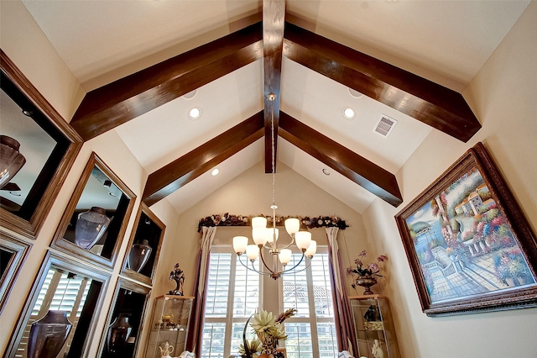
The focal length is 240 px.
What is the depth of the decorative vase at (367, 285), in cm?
372.5
